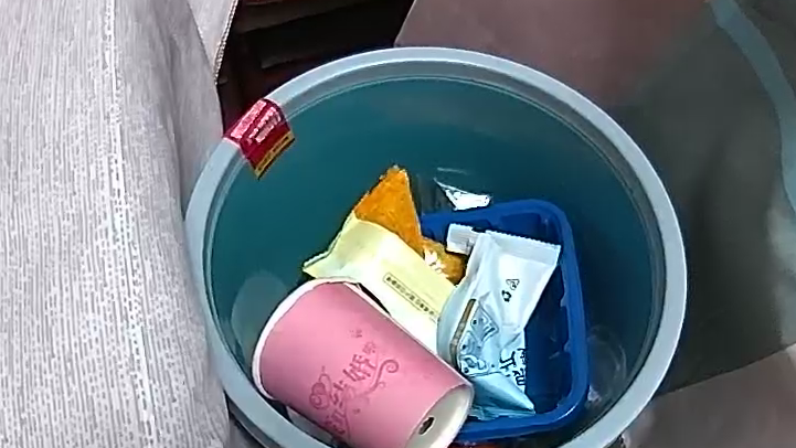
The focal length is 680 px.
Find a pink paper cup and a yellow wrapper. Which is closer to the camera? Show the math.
Pink paper cup: at (359, 371), depth ≈ 28.9 cm
Yellow wrapper: at (375, 255), depth ≈ 35.2 cm
Depths: 28.9 < 35.2
Closer to the camera: pink paper cup
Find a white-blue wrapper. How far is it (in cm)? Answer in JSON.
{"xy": [498, 305], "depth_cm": 36.0}
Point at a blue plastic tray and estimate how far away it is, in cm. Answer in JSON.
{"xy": [558, 295], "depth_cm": 35.7}
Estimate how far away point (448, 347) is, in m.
0.35
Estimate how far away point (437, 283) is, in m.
0.36
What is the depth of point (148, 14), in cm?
30.5
